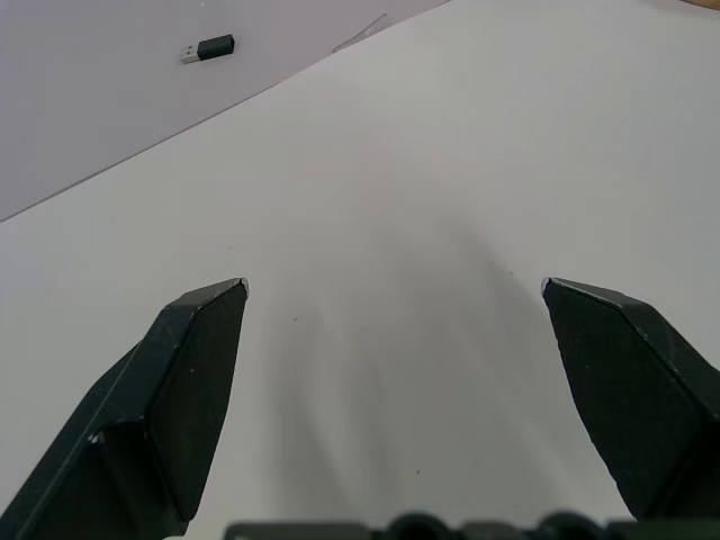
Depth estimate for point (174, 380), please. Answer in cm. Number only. 6.4
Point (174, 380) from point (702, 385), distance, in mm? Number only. 76
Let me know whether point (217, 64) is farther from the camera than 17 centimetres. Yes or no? Yes
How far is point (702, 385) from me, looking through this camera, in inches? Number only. 2.4
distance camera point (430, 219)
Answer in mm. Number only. 186
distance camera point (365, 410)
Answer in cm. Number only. 14.8
